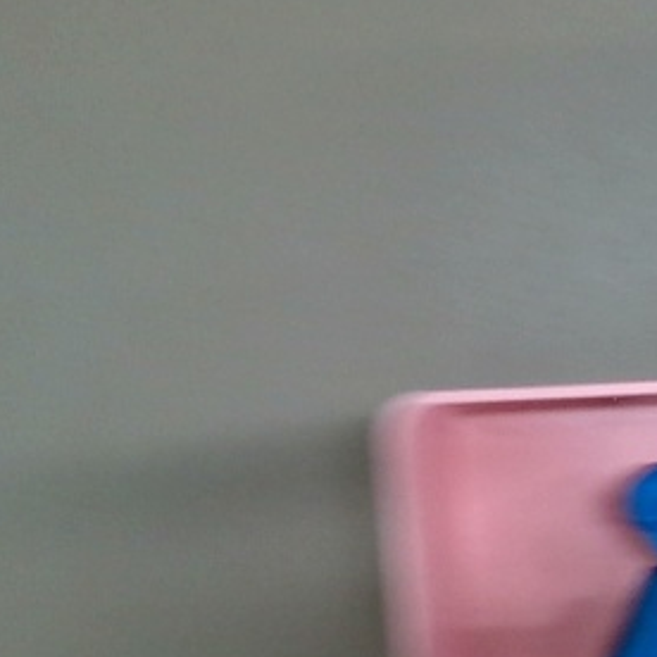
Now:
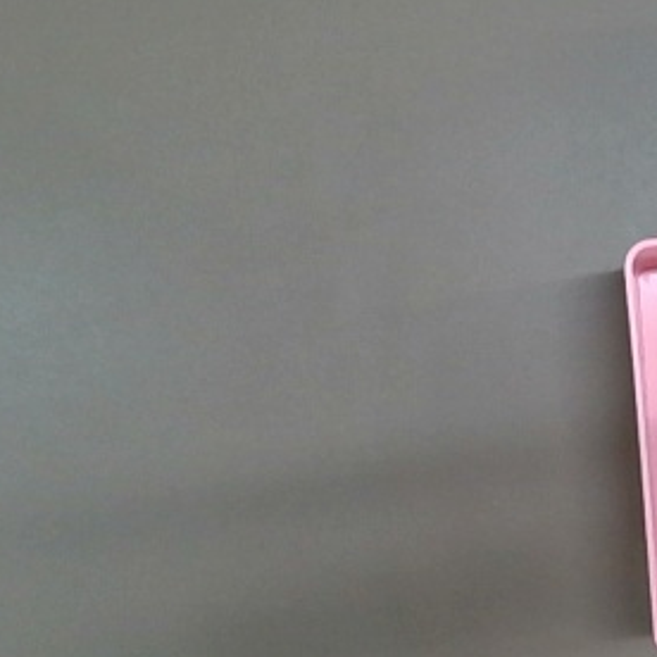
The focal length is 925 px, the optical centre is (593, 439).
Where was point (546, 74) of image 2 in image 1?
[316, 114]
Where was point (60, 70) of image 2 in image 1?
out of view
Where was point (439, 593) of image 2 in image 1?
out of view
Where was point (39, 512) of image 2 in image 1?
out of view
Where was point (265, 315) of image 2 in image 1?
out of view
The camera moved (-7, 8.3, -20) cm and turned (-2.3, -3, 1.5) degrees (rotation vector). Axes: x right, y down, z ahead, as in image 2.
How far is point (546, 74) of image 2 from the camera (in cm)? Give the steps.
Same point in image 1: (316, 114)
Lens distortion: small
Without the rotation = (316, 114) rotated by (2.3, 3, -1.5) degrees = (355, 84)
Shift in x = 355 - 546 = -191 px
Pixels from centre = 355 - 593 = -238 px
Depth = (focal length * move right - pixels from centre * move ahead) / shift = (925 * (-7) - (-238) * (-20)) / (-191) = (-6475 - 4760) / (-191) = -11235 / (-191) = 58.8 cm
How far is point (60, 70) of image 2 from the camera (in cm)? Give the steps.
Same point in image 1: out of view, so can't triangulate
Estimated depth ~ 58.8 cm
